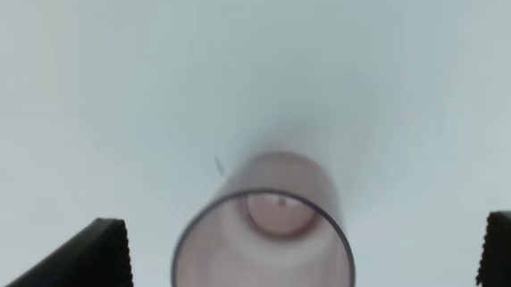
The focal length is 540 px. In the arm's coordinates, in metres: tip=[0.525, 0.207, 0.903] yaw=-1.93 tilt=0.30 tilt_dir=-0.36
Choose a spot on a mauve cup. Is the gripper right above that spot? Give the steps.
Mauve cup: pixel (266, 248)
Where the gripper would land: (296, 123)
Offset right in the picture ~ -0.017 m
Offset up in the picture ~ -0.067 m
Picture right, in the arm's axes = (cos(yaw), sin(yaw)) = (cos(-1.93), sin(-1.93)) = (-0.352, -0.936)
Picture up, in the arm's axes = (-sin(yaw), cos(yaw)) = (0.936, -0.352)
Move = offset right * picture right + offset up * picture up = -0.017 * (-0.352, -0.936) + (-0.067) * (0.936, -0.352) = (-0.057, 0.039) m
Target = tip + move = (0.525, 0.207) + (-0.057, 0.039) = (0.468, 0.246) m
Distance to move = sqrt((-0.057)**2 + 0.039**2) = 0.069 m
Lined up (within 0.02 m)? 0.069 >= 0.02, so no
